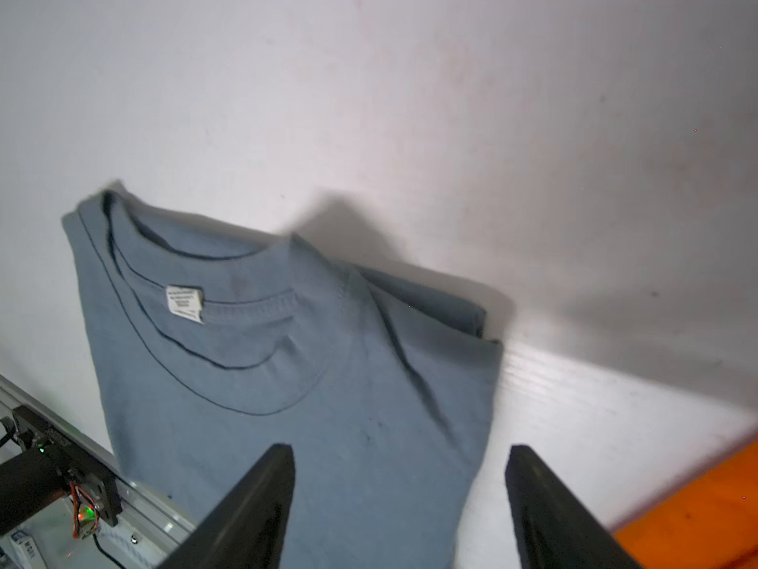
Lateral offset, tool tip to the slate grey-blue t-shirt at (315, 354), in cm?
left 3.6
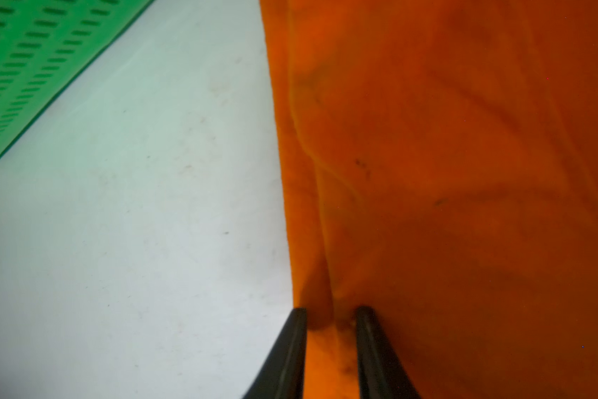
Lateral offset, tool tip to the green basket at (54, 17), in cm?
left 10.9
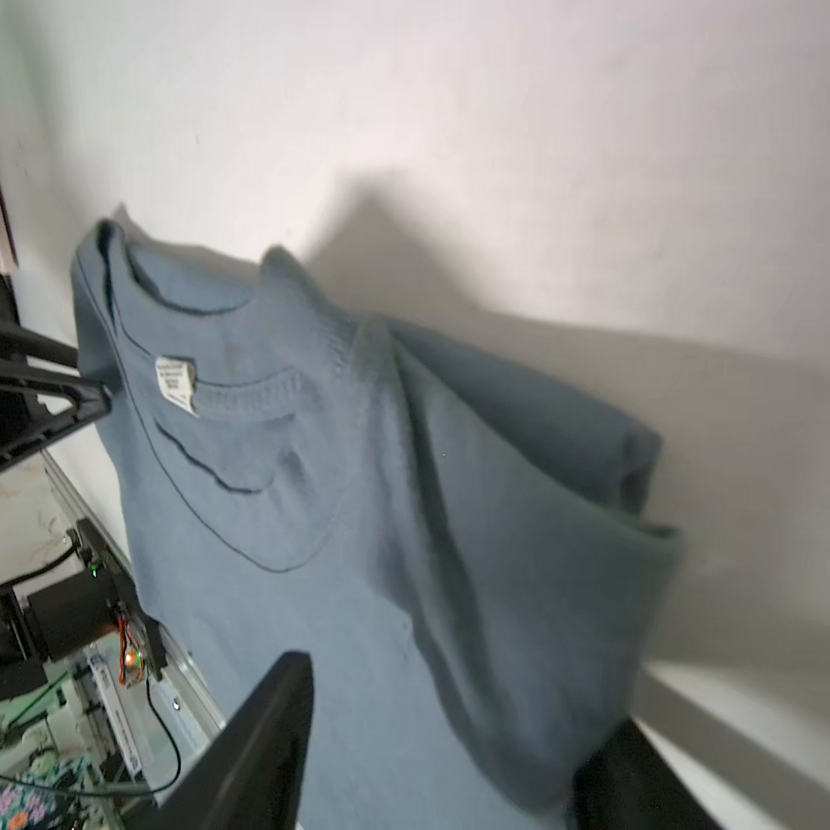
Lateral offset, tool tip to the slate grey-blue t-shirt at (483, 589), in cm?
right 1.1
